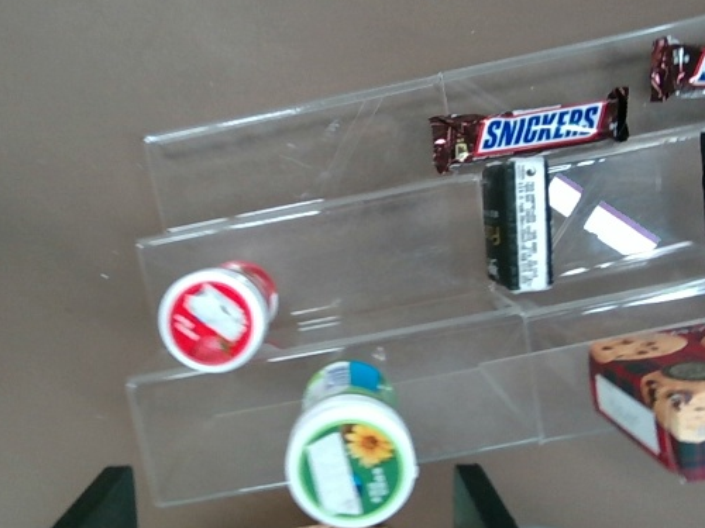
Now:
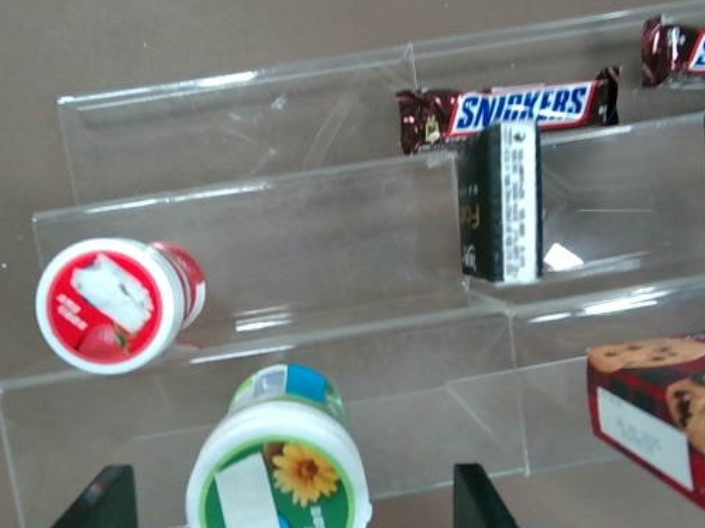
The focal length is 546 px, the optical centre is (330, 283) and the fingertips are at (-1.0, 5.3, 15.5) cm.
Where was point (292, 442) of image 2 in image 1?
[359, 424]
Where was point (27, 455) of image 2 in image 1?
[155, 432]
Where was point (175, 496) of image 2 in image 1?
[266, 461]
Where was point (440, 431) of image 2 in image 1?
[470, 410]
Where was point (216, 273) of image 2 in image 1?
[284, 283]
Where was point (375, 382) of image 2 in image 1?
[417, 372]
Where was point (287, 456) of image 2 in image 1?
[356, 433]
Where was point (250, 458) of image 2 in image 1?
[330, 435]
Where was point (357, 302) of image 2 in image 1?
[401, 303]
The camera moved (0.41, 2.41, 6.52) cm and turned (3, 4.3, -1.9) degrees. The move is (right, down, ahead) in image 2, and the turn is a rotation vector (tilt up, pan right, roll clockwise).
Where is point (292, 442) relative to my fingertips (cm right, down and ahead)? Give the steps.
Match in image 1: (359, 424)
Lens distortion: small
Without the rotation = (359, 424) rotated by (-3, -4.3, 1.9) degrees = (313, 455)
Parallax in x = 313 - 292 = 21 px
Pixels from centre = 313 - 330 = -17 px
Depth = (focal length · move right - pixels from centre · move ahead) / parallax = (546 · 0.41 - (-17) · 6.52) / 21 = (223.86 - (-110.84)) / 21 = 334.7 / 21 = 15.9 cm
Right of the camera = (x - centre x) · depth / focal length = (292 - 330) · 15.9 / 546 = -1.1 cm
Down from the camera = (y - centre y) · depth / focal length = (442 - 283) · 15.9 / 546 = 4.6 cm
From the fingertips = (right, down, depth) - fingertips = (-1.1, 4.6, 15.9) - (-1.0, 5.3, 15.5) = (-0.1, -0.7, 0.4) cm
Is that point where the fingertips would close? maybe
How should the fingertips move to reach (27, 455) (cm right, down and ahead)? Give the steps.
Match in image 1: (155, 432)
Lens distortion: small
Without the rotation = (155, 432) rotated by (-3, -4.3, 1.9) degrees = (100, 461)
Parallax in x = 100 - 27 = 73 px
Pixels from centre = 100 - 330 = -230 px
Depth = (focal length · move right - pixels from centre · move ahead) / parallax = (546 · 0.41 - (-230) · 6.52) / 73 = (223.86 - (-1499.6)) / 73 = 1723.46 / 73 = 23.6 cm
Right of the camera ≈ -13.3 cm
Down from the camera ≈ 7.5 cm
From the fingertips = (right, down, depth) - fingertips = (-13.3, 7.5, 23.6) - (-1.0, 5.3, 15.5) = (-12.3, 2.2, 8.1) cm
Is that point where the fingertips would close? no
